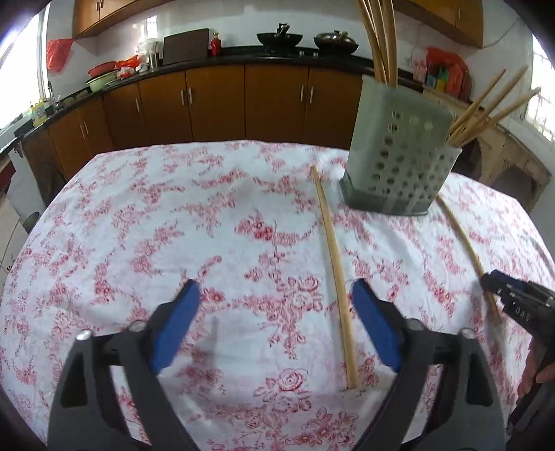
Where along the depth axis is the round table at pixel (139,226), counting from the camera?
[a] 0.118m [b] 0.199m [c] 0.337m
b
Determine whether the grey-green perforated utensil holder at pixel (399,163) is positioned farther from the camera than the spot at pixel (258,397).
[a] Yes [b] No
a
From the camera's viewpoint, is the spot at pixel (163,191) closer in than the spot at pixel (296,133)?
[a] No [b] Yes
b
